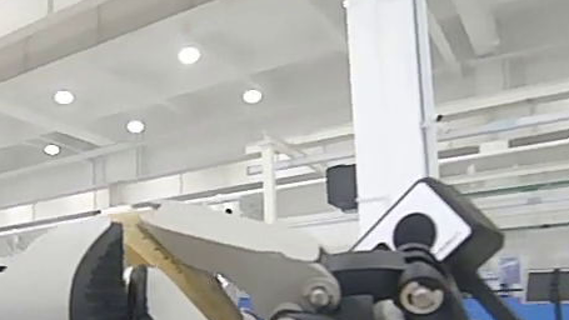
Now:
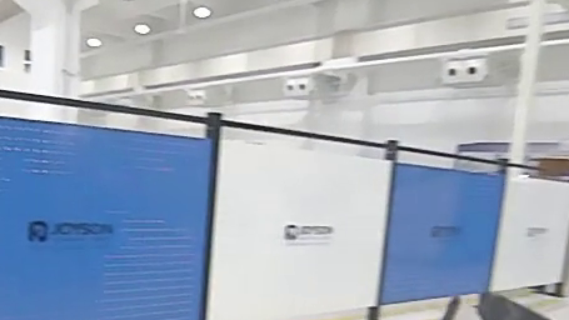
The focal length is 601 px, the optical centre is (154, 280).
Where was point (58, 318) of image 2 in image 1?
out of view
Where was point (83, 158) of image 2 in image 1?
out of view
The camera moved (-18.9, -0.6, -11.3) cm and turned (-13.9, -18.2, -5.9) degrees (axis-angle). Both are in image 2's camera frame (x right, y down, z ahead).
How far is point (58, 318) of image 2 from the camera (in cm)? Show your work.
In image 1: out of view, so can't triangulate
Depth by eye ~ 248.9 cm
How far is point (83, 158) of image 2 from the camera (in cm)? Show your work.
In image 1: out of view, so can't triangulate
Depth by eye ~ 242.3 cm
